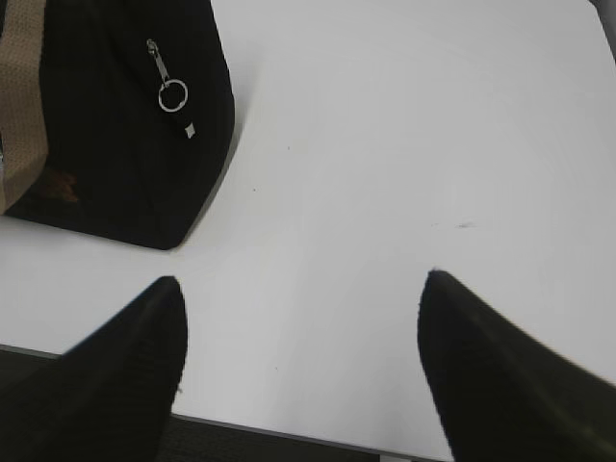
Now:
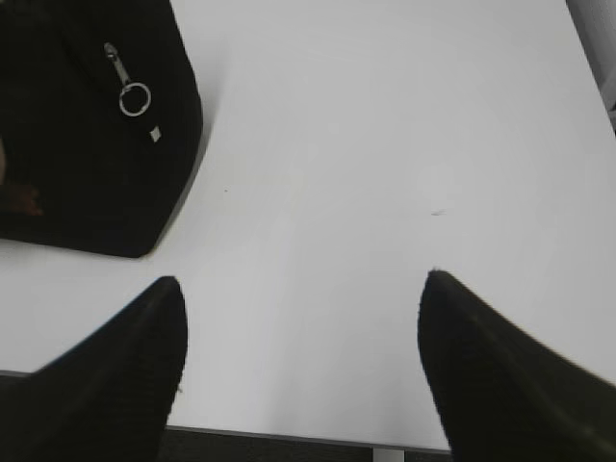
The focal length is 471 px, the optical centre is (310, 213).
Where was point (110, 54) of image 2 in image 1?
[151, 50]
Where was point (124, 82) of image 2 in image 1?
[164, 78]
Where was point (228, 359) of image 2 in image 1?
[248, 355]
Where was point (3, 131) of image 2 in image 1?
[47, 120]
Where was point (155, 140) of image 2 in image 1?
[189, 136]
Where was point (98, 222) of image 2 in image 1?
[130, 213]
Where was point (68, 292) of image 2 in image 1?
[97, 279]
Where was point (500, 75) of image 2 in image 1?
[533, 88]
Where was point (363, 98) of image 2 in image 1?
[393, 105]
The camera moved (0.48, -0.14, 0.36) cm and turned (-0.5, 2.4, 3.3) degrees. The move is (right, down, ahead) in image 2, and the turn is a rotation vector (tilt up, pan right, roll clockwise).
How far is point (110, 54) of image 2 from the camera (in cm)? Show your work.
Match in image 1: (151, 50)
Lens distortion: small
With the camera's turn undone = (151, 50) rotated by (0.5, -2.4, -3.3) degrees = (119, 53)
Parallax in x = 119 - 110 = 9 px, too small to triangulate
Depth ≈ 29.8 cm
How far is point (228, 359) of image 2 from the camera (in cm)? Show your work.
Match in image 1: (248, 355)
Lens distortion: small
With the camera's turn undone = (248, 355) rotated by (0.5, -2.4, -3.3) degrees = (236, 355)
Parallax in x = 236 - 228 = 8 px, too small to triangulate
Depth ≈ 32.9 cm
